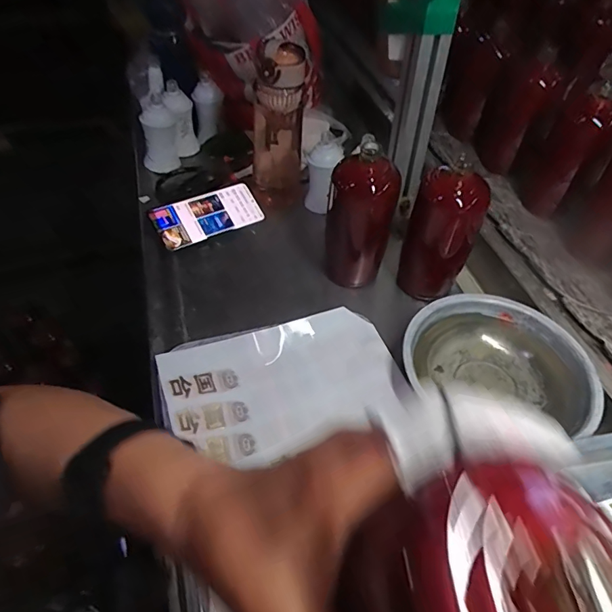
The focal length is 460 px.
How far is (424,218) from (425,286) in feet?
0.335

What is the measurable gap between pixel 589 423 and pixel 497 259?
0.274m

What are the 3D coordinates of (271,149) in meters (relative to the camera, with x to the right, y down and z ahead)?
(-0.055, -0.244, 0.725)

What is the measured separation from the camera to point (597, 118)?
61.1 centimetres

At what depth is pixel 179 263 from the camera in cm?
63.0

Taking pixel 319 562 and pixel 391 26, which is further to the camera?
pixel 391 26

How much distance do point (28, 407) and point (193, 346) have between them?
0.743ft

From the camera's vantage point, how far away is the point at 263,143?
2.347ft

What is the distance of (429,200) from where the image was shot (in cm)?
53.8

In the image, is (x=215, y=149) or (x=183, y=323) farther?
(x=215, y=149)

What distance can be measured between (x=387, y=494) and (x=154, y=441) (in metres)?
0.149

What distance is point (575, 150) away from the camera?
0.647 meters

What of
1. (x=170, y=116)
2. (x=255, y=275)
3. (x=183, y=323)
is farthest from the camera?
(x=170, y=116)

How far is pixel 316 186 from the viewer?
0.728 meters

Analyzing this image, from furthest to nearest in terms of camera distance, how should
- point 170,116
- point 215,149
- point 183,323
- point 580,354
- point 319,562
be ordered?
point 215,149, point 170,116, point 183,323, point 580,354, point 319,562

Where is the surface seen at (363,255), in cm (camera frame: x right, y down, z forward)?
(7.6, -6.7, 61.1)

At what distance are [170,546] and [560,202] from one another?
27.96 inches

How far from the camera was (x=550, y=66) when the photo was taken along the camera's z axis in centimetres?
67.6

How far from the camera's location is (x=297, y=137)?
710 mm

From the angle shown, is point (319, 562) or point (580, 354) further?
point (580, 354)

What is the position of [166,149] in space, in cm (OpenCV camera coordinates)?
(-22.6, -25.5, 75.2)

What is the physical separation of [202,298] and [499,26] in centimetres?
65.2

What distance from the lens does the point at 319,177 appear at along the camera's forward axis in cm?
71.6
